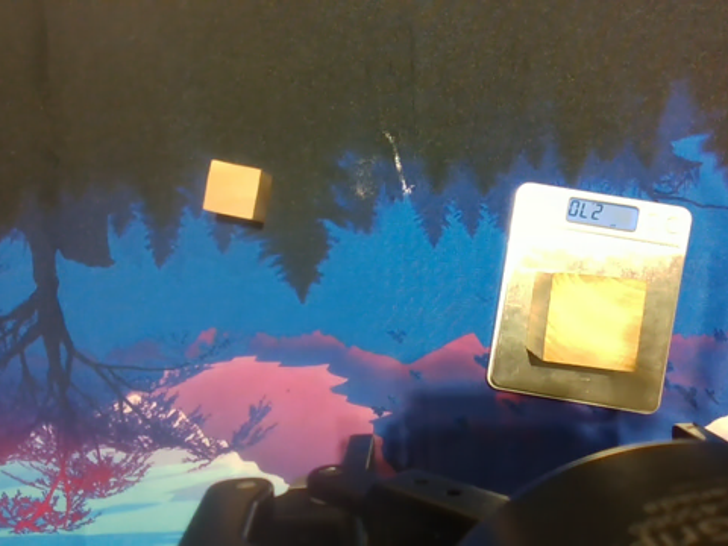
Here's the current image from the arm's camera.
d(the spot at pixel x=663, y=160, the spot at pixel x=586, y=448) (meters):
0.184
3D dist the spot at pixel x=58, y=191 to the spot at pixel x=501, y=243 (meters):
0.275
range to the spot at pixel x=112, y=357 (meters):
0.436
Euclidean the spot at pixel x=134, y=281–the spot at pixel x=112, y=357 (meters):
0.049
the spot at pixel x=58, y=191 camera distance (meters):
0.436
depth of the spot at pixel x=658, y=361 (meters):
0.406
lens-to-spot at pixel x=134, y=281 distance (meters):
0.434
